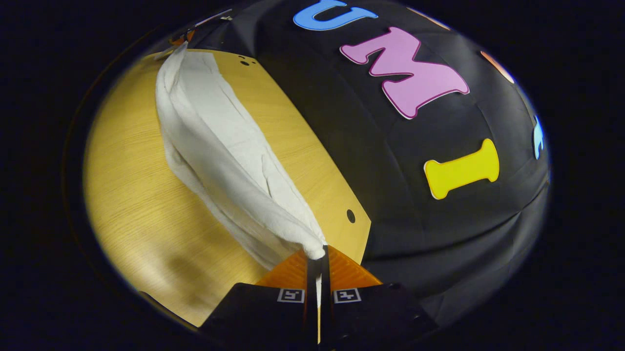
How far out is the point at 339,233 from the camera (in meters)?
0.40

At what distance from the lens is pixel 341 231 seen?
1.351 ft

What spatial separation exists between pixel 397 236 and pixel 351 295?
2.183 feet

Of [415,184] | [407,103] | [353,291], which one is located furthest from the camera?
[415,184]

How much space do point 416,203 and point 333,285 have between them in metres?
0.55

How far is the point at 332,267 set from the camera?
3.89 inches

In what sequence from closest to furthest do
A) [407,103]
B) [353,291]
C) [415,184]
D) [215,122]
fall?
[353,291] → [215,122] → [407,103] → [415,184]

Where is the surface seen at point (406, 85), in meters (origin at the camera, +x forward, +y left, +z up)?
(0.325, -0.279, 0.320)

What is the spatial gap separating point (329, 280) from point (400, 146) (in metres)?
0.48

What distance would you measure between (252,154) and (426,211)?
1.998ft

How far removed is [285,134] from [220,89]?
9.93 inches

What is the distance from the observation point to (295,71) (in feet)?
1.59

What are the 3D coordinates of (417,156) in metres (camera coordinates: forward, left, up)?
(0.416, -0.333, 0.084)

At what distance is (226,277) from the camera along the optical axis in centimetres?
15.6

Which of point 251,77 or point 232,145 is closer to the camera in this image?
point 232,145

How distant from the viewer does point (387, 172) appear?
1.645 ft

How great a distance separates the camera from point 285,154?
0.40 m

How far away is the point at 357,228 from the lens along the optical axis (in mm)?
495

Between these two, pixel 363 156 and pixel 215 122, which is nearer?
pixel 215 122

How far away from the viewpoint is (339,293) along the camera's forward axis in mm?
62

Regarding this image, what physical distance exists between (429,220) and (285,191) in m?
0.55

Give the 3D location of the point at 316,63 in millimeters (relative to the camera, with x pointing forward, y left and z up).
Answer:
(423, -10, 486)

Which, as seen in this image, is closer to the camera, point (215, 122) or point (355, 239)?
point (215, 122)
